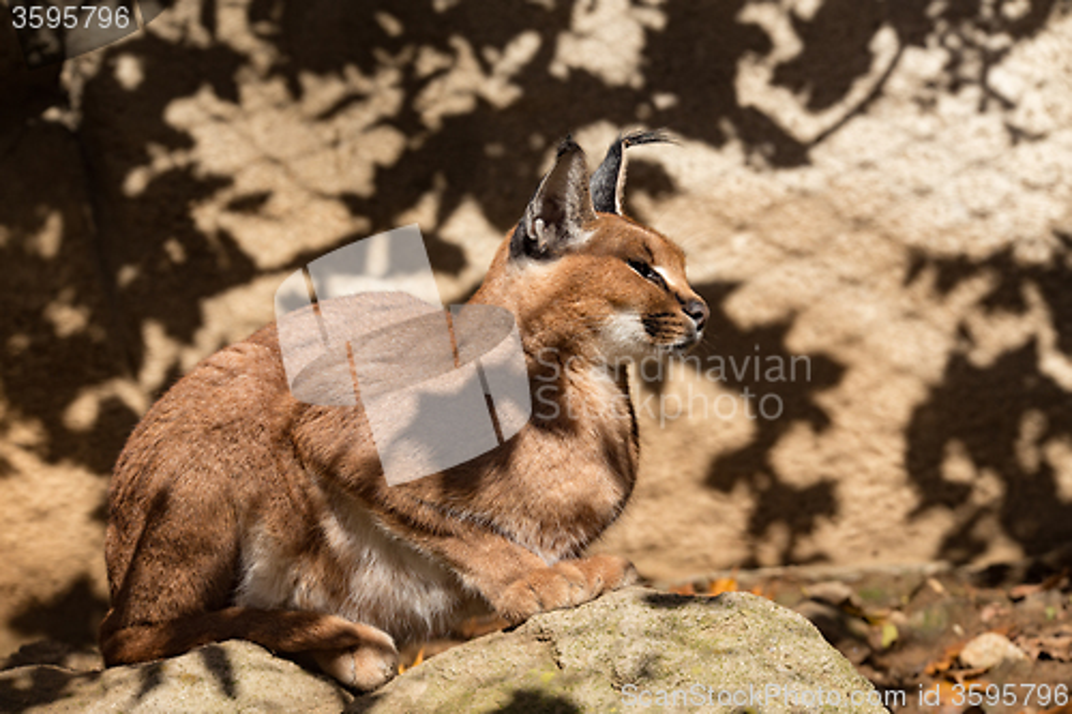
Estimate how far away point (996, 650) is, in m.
5.26
